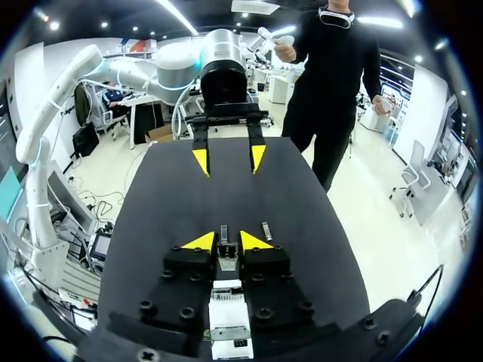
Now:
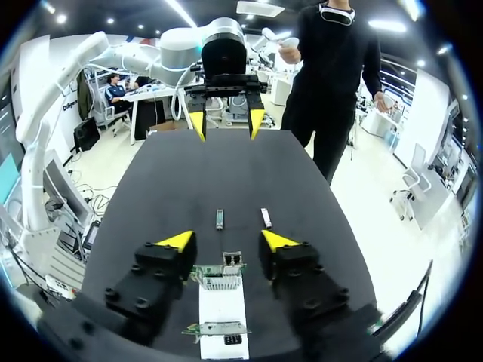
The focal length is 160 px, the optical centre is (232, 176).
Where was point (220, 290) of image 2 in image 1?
[228, 300]
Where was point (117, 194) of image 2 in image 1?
[125, 210]
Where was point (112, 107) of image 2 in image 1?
[110, 112]
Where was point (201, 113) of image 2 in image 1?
[204, 150]
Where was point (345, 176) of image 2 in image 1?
[344, 175]
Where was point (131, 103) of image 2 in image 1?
[129, 108]
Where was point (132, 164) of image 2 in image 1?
[135, 179]
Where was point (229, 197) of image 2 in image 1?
[232, 212]
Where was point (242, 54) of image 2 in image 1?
[242, 84]
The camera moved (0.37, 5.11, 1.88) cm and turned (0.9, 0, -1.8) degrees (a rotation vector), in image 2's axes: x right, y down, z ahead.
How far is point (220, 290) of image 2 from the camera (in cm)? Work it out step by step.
In image 1: (228, 300)
Lens distortion: too large to triangulate
Depth by eye ≈ 23.1 cm
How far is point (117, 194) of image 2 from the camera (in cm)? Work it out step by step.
In image 1: (125, 210)
Lens distortion: too large to triangulate
Depth by eye ≈ 39.3 cm
